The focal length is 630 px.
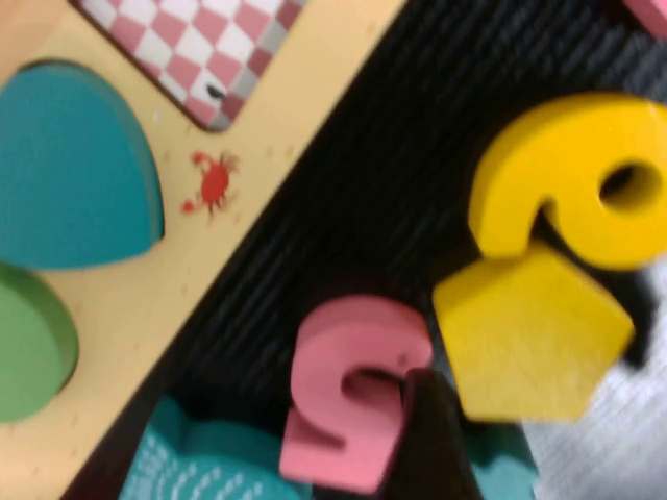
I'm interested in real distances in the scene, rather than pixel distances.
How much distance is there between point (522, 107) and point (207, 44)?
55 millimetres

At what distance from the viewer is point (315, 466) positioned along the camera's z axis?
12.6cm

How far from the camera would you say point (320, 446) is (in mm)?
125

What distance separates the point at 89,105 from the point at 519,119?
72mm

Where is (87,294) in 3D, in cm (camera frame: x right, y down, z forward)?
(-4.7, 0.7, 12.1)

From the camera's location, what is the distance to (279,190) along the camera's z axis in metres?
0.118

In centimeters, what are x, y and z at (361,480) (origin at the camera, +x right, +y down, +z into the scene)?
(0.5, 4.5, 12.6)

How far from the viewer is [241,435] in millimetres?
134

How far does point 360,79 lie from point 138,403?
0.269 ft

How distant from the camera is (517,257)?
11.3cm

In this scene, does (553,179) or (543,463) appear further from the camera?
(543,463)

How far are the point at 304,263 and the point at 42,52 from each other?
0.190ft

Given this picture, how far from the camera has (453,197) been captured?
0.118m

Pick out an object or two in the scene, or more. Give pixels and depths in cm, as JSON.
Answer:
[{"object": "board", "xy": [240, 239], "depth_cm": 11.6}, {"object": "yellow pentagon", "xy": [532, 339], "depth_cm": 11.6}, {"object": "yellow number", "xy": [568, 186], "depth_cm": 10.5}]

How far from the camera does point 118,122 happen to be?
103 millimetres

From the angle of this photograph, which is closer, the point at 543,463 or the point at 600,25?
the point at 600,25

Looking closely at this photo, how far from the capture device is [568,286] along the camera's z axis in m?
0.112
